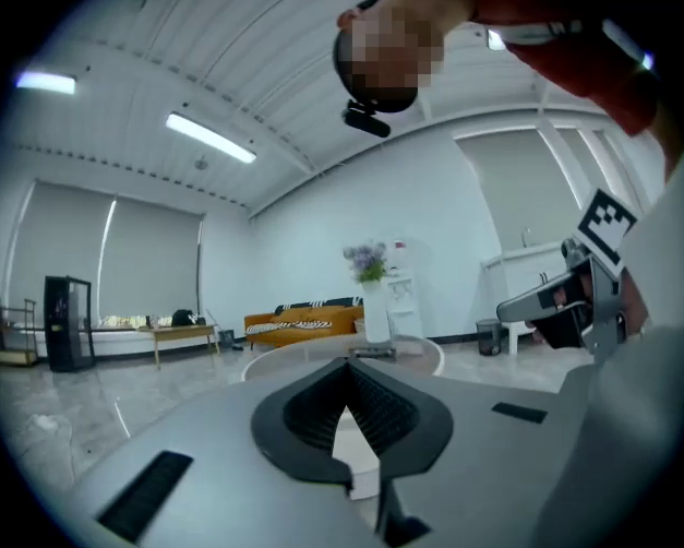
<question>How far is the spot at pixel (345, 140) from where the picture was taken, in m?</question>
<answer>Around 2.063 m</answer>
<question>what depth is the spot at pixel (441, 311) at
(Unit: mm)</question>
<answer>Around 1610 mm</answer>
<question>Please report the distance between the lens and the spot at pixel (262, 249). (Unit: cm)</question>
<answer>Around 319.7 cm</answer>
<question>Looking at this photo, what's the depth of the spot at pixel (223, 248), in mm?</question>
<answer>Around 2858 mm</answer>
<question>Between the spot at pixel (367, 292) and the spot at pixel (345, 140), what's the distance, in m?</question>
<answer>Around 2.514 m</answer>
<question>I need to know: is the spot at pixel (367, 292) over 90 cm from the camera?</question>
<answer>No</answer>
